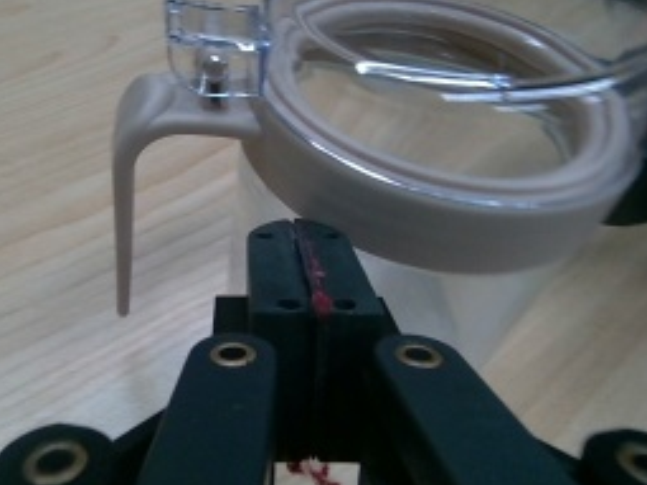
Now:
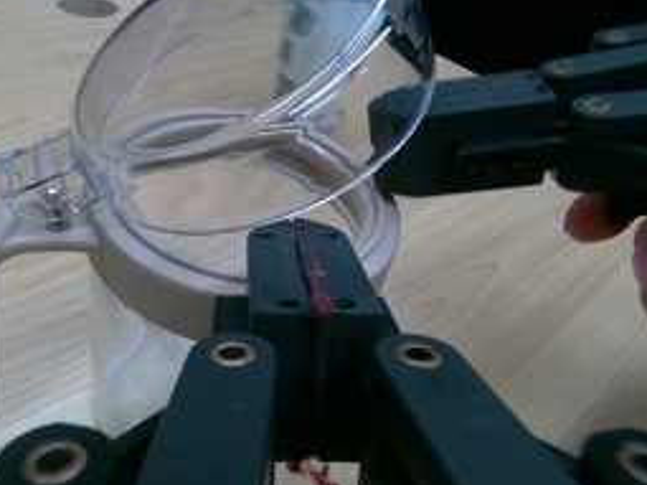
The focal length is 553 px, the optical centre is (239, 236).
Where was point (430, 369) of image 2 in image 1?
on the gripper
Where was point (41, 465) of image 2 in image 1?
on the gripper
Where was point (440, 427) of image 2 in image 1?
on the gripper
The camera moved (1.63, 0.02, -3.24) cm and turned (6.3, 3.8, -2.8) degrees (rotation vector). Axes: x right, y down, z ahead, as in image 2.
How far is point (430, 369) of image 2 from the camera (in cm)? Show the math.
Same point in image 1: it moves with the camera, so can't triangulate
Depth ≈ 6.8 cm
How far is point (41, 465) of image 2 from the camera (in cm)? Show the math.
Same point in image 1: it moves with the camera, so can't triangulate
Depth ≈ 5.7 cm
